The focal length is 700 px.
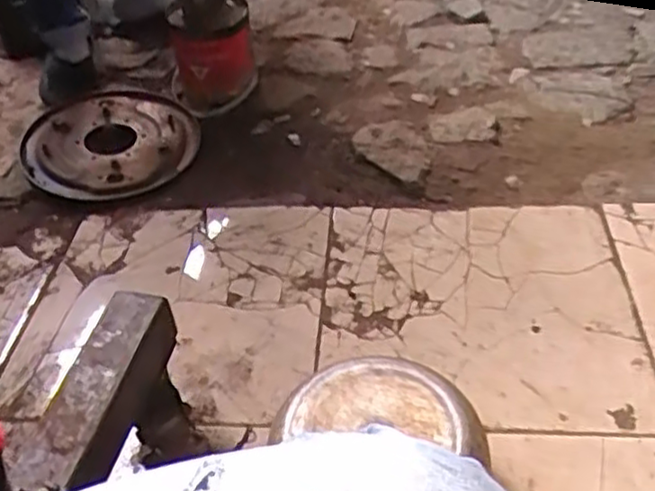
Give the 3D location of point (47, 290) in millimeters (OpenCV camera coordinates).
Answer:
(-400, 64, 999)

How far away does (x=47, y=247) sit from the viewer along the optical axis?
106.2 centimetres

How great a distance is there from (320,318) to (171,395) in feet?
0.82

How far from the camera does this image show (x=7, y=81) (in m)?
1.31

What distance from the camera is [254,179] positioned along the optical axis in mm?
1126

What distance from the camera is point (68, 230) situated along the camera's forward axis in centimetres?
107.3

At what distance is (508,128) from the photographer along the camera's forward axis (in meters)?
1.15

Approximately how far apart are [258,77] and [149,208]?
1.064 ft

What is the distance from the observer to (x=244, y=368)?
2.843 ft

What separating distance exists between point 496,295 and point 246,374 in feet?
1.14

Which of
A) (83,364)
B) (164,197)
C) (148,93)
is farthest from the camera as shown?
(148,93)

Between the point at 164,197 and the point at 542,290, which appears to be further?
the point at 164,197

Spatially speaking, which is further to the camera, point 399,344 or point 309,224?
point 309,224

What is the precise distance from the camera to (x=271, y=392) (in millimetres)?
841

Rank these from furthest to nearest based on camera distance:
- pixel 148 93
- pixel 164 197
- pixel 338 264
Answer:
pixel 148 93
pixel 164 197
pixel 338 264

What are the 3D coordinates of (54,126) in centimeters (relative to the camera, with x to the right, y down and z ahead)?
(-45.9, -20.1, 117.6)

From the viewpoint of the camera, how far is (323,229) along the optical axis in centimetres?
101.8

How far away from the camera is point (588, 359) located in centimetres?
84.1

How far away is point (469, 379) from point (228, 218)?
44.1cm

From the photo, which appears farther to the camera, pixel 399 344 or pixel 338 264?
pixel 338 264

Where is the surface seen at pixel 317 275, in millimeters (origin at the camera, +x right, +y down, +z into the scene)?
(-14, 42, 973)

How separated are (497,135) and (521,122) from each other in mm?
82

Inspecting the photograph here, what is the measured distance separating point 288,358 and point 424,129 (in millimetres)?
443
